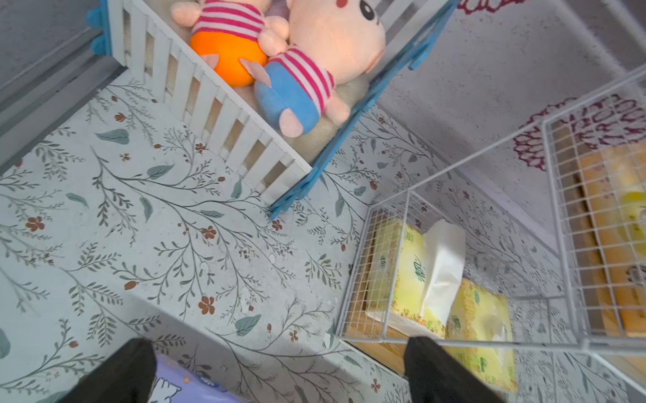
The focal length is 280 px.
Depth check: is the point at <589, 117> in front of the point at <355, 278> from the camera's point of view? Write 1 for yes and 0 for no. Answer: 0
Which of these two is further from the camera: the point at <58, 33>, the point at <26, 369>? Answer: The point at <58, 33> is more distant.
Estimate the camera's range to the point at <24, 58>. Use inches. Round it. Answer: The depth is 11 inches.
